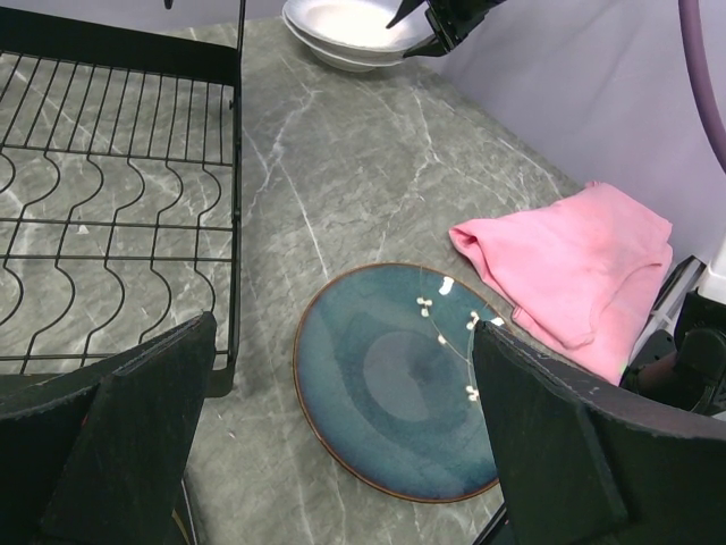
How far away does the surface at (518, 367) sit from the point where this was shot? 10.5 cm.
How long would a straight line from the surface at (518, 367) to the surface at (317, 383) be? 26.5 cm.
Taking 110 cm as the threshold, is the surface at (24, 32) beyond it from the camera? Nope.
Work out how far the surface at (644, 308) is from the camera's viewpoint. 52.4 cm.
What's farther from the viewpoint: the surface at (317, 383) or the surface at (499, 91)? The surface at (499, 91).
